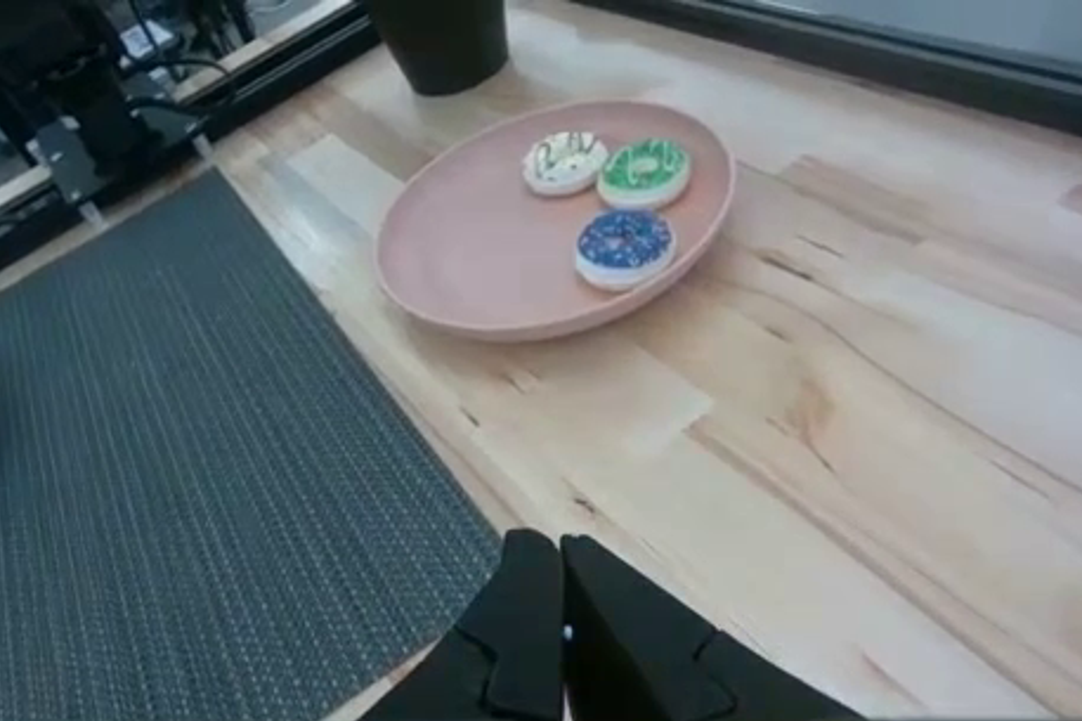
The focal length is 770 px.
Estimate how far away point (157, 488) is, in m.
0.394
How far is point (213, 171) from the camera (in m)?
0.619
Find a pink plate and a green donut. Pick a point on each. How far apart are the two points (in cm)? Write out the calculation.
Pink plate: pixel (478, 237), depth ~ 44.1 cm
Green donut: pixel (648, 164), depth ~ 41.0 cm
Difference across the image ~ 9.7 cm
Depth difference = 44.1 - 41.0 = 3.1 cm
Total distance = sqrt(difference across the image**2 + depth difference**2) = sqrt(9.7**2 + 3.1**2) = 10.2 cm
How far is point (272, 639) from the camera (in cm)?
31.4
